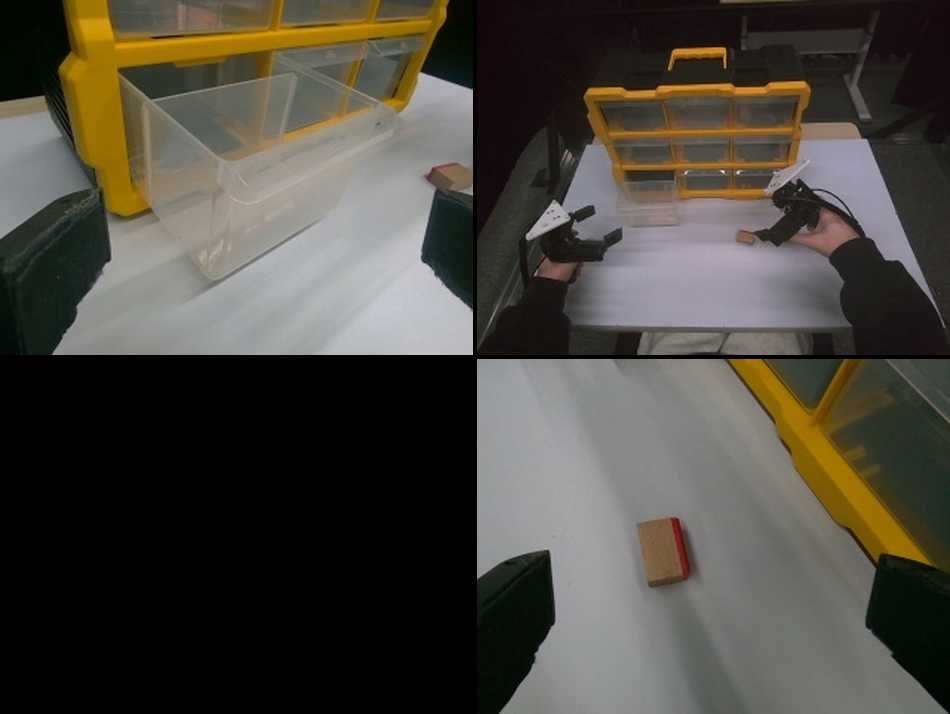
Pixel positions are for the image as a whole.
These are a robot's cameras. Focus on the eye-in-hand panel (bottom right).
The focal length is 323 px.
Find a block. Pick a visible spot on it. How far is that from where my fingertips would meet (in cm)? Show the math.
Where the fingertips would meet: pixel (703, 555), depth ≈ 11.2 cm
Block: pixel (662, 551), depth ≈ 17.9 cm
Ahead = object depth − fingertip depth = 17.9 − 11.2 = 6.7 cm
Right of the fingertips ≈ -1.7 cm
Down from the fingertips ≈ 0.2 cm
Straight-line distance = √(ahead² + right² + down²) = √(6.7² + (-1.7)² + 0.2²) = 6.9 cm
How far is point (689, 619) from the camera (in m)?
0.180
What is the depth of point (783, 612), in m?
0.182
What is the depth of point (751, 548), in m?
0.196
